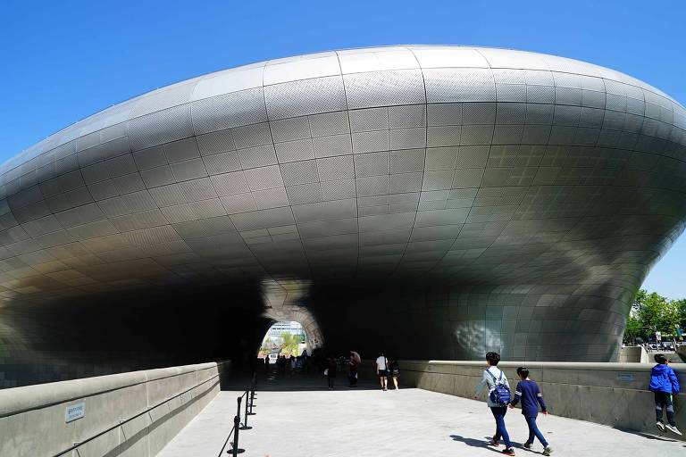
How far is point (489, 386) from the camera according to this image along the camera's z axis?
7.02 meters

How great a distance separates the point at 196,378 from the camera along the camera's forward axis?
11336 millimetres

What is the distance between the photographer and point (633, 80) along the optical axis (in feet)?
47.9

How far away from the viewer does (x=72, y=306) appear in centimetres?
2705

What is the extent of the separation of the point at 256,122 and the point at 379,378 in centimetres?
1375

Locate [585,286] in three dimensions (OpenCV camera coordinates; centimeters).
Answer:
(1164, 281, 2194)

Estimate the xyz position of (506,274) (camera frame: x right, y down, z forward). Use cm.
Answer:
(727, 205, 2039)

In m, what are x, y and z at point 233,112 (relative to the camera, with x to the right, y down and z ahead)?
(-3.22, -3.41, 13.45)

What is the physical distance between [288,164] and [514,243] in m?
9.44

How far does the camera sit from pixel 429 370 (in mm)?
17109

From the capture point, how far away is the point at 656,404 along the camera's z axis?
23.7 ft

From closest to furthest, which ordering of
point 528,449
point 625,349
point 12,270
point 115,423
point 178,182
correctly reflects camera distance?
point 115,423 < point 528,449 < point 178,182 < point 12,270 < point 625,349

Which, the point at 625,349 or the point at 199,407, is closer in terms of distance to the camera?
the point at 199,407

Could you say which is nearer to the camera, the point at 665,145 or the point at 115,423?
the point at 115,423

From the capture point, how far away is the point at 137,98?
50.9 ft

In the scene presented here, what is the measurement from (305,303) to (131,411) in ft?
81.3

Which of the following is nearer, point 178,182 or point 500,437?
point 500,437

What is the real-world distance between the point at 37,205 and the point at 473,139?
16.1 metres

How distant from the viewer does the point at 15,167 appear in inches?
717

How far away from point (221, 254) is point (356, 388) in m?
7.86

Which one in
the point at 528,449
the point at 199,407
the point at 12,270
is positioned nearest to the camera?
the point at 528,449

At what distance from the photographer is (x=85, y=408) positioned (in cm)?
430

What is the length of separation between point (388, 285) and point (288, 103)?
1176cm
